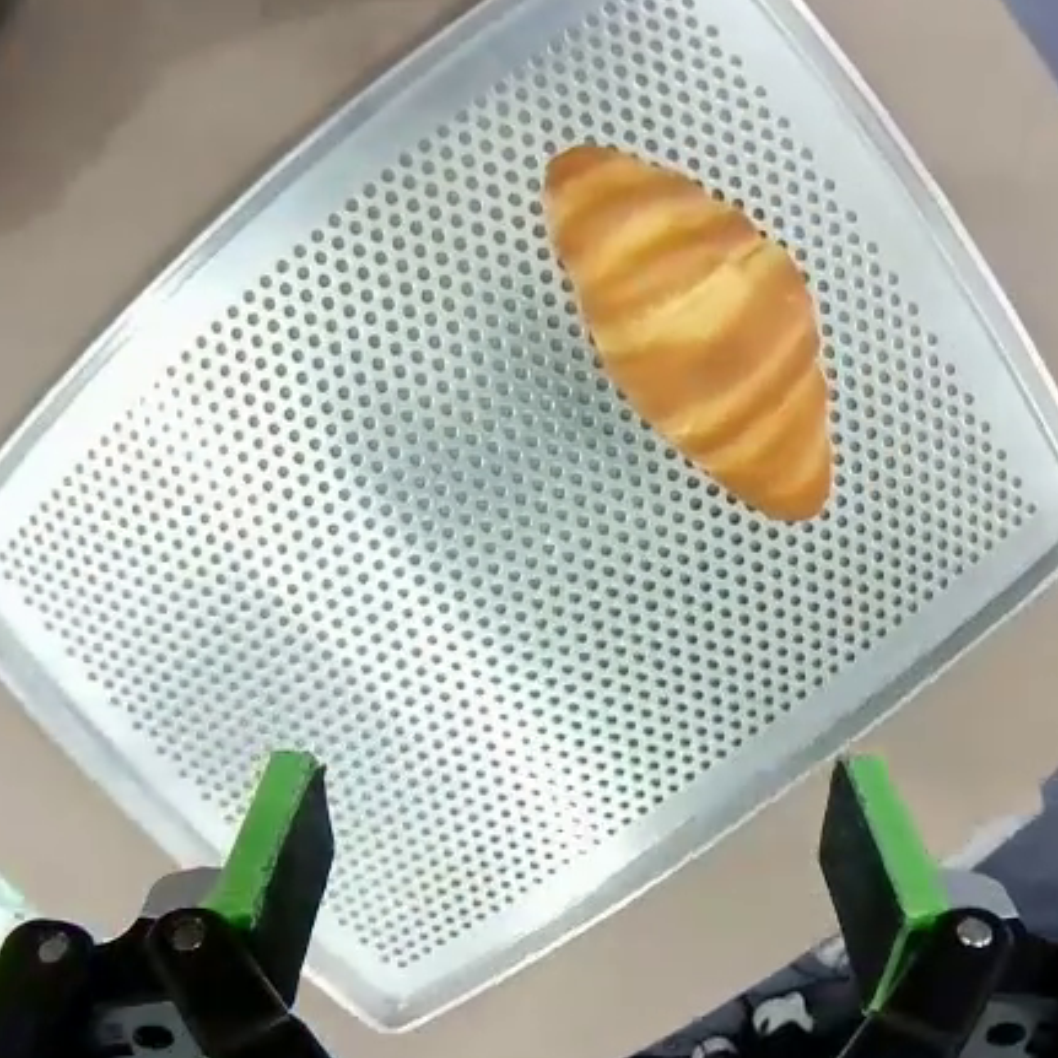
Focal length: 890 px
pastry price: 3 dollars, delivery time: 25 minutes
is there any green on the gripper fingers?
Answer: yes, there is
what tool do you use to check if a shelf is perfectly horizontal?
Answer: a spirit level
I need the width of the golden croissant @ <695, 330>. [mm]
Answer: Best guess: 70 millimeters.
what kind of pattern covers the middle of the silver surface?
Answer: rows of small round holes
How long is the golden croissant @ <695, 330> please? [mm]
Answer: About 131 millimeters.
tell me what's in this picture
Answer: a golden-brown croissant sits on a silver metal tray with lots of holes, with two gripper fingers reaching in from the bottom.
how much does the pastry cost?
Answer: 3 dollars
